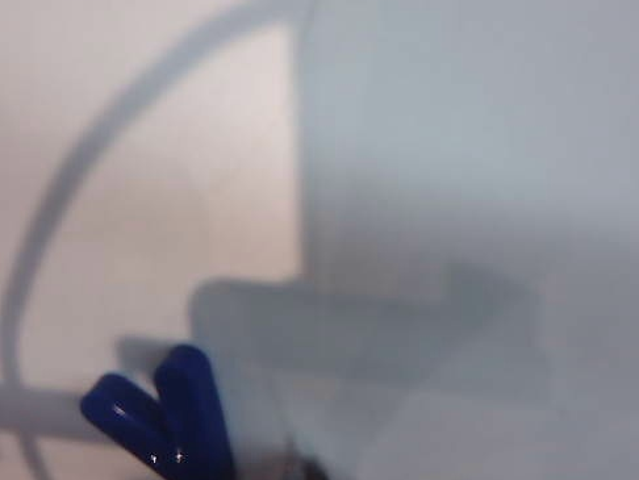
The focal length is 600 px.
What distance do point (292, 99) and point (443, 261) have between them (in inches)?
1.19

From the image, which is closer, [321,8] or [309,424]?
[321,8]

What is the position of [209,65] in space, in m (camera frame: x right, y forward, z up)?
(-0.014, 0.080, 0.023)

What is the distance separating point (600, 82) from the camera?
7.0 cm

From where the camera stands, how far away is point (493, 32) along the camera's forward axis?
0.234ft

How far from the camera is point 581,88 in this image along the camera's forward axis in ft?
0.233

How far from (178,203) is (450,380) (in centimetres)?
4.9

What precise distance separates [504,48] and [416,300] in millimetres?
36

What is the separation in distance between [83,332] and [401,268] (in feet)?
0.178

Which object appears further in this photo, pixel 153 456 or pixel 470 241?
pixel 153 456

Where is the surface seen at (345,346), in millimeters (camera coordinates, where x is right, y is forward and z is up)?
(4, 92, -16)

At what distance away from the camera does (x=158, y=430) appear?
0.101 metres

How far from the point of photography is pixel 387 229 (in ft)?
0.273

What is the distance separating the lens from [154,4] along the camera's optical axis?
0.260 feet

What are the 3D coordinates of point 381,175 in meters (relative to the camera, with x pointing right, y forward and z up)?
(0.008, 0.081, 0.009)

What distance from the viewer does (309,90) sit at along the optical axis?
79mm

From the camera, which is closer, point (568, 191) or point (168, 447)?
point (568, 191)

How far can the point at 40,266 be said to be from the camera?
99 mm

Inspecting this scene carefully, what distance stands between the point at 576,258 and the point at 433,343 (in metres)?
0.024

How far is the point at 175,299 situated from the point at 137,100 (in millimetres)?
30

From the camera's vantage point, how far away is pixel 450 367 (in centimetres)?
8.9
